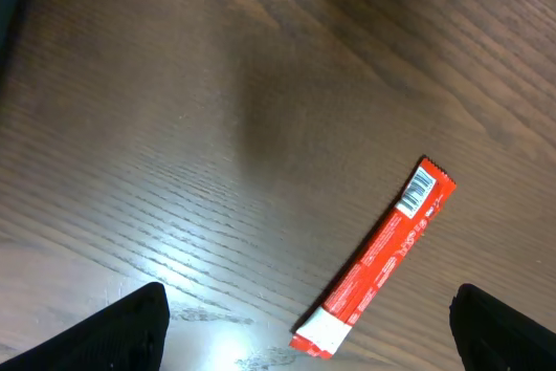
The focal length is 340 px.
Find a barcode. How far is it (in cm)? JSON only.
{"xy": [420, 188], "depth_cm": 23.0}
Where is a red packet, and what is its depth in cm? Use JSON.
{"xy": [319, 335], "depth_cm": 23.1}
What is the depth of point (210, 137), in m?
0.214
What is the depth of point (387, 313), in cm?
24.6
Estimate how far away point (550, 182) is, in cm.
25.4
